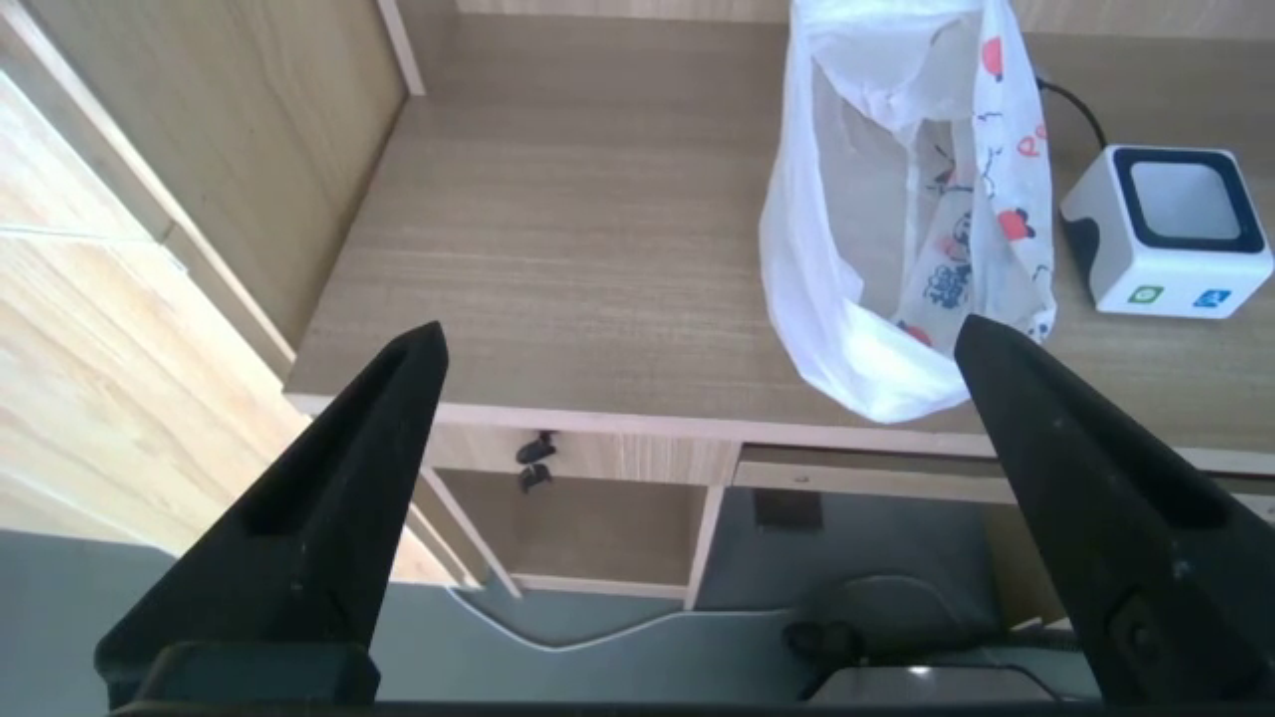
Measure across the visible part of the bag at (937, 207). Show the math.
Physical span ≈ 19.6 cm
Edge pixels: (763, 213), (1050, 204)
Span in pixels = √((1050 - 763)² + (213 - 204)²) = 287 px
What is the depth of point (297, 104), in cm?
46.4
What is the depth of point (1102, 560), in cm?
8.9
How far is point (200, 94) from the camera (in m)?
0.377
